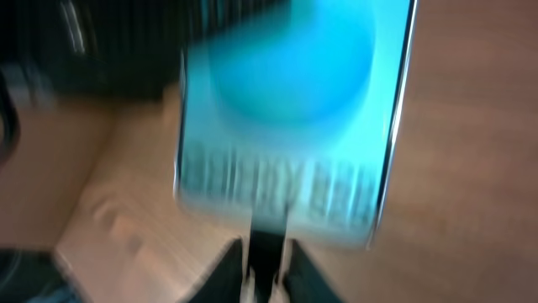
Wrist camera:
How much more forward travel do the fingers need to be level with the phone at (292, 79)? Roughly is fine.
Something like 0.01 m.

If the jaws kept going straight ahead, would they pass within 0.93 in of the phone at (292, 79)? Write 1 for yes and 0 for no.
0

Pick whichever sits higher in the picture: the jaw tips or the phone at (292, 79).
The phone at (292, 79) is higher in the picture.

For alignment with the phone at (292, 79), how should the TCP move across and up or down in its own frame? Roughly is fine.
It's 0.01 m right and 0.06 m up.

